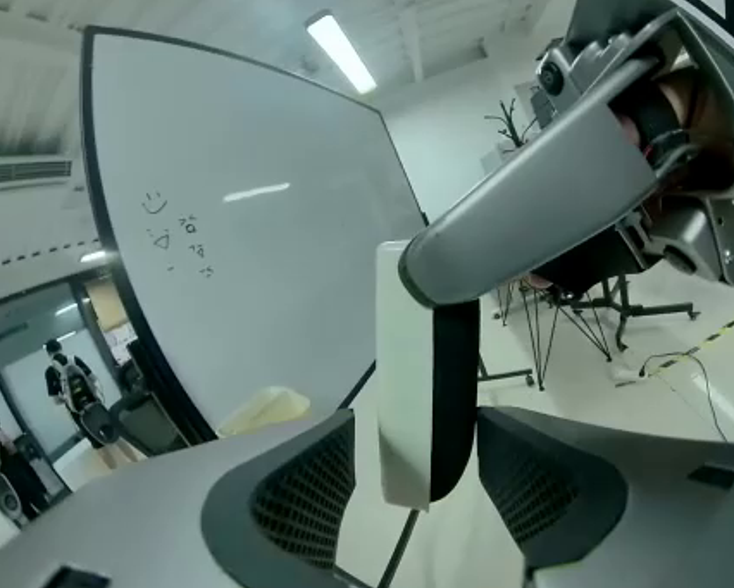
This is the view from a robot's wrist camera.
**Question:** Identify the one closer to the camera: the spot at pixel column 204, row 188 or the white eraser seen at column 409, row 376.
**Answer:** The white eraser seen at column 409, row 376

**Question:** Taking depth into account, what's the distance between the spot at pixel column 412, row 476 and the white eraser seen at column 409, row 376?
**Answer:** 5.4 centimetres

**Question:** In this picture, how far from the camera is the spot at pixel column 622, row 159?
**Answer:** 5.2 centimetres

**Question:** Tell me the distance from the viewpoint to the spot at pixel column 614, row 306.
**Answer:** 128.0 centimetres

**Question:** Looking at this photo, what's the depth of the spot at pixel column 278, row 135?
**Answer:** 58.5 centimetres

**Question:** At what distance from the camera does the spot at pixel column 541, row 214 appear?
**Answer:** 7.2 centimetres

